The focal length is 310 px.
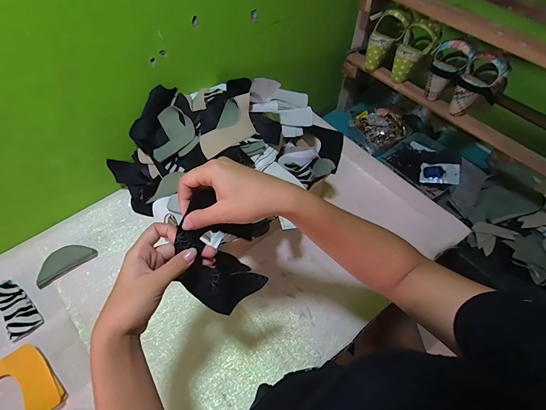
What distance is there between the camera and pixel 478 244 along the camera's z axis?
2.702 ft

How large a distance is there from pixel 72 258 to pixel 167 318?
0.26 meters

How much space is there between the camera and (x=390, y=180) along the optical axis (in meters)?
0.78

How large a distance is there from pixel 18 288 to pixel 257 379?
0.51m

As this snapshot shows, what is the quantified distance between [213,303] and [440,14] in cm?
77.7

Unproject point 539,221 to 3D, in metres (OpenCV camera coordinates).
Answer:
(0.722, 0.043, 0.840)

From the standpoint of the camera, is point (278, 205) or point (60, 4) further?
point (60, 4)

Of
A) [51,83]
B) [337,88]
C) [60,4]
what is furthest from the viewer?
[337,88]

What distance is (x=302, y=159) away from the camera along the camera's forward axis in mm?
654

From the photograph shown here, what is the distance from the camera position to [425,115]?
3.635ft

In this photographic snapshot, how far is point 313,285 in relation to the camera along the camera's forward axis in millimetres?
643

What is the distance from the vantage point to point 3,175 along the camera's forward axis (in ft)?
1.84

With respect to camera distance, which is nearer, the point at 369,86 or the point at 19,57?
the point at 19,57

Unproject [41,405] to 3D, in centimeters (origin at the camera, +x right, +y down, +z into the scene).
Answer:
(-38.0, 32.9, 49.8)

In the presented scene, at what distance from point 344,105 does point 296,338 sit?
0.84 m

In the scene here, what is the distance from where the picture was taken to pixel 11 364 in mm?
530

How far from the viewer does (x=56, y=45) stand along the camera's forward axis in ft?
1.60

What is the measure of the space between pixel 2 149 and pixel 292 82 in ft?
2.41

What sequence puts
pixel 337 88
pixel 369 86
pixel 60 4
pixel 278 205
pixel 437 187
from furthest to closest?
pixel 369 86
pixel 337 88
pixel 437 187
pixel 60 4
pixel 278 205

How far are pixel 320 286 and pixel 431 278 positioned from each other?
32.2 cm

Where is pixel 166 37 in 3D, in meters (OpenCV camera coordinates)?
(-0.204, -0.323, 0.588)

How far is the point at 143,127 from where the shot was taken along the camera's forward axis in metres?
0.65

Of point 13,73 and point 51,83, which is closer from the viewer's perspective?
point 13,73
